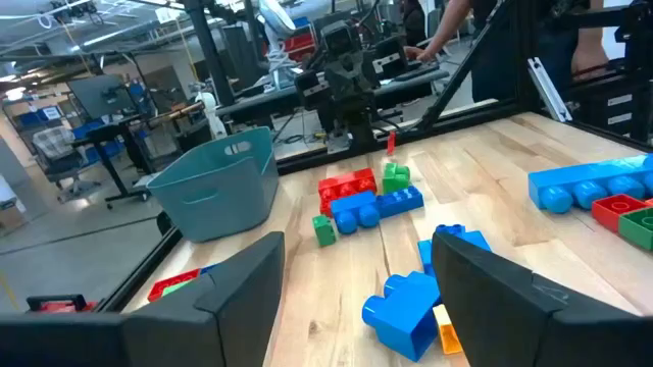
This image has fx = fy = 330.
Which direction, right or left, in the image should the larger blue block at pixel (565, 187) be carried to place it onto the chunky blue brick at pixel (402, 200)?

left

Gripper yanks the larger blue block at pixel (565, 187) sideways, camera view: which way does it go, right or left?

left

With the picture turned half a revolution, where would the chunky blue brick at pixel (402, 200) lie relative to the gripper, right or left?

left

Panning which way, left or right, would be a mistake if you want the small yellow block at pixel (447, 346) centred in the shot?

left

